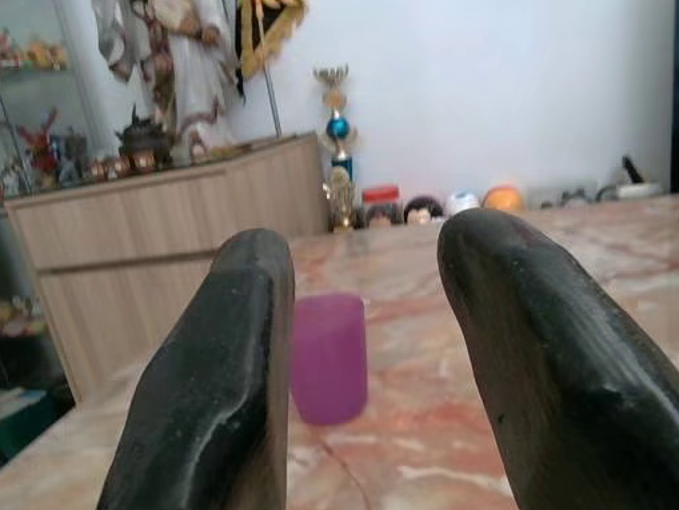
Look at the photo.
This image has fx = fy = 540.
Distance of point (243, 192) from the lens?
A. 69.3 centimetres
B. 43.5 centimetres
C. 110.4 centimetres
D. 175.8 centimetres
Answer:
C
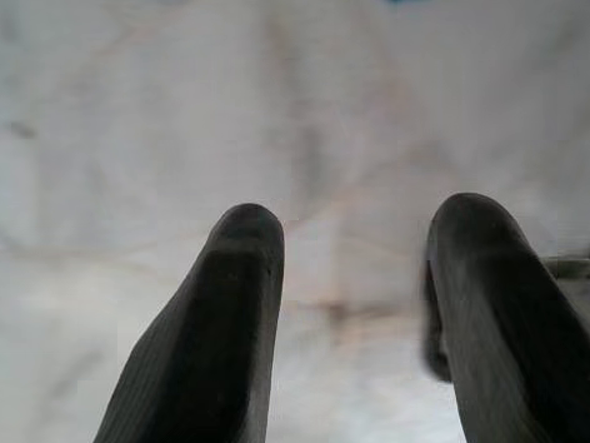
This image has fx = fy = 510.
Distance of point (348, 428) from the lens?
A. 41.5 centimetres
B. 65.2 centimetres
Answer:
B
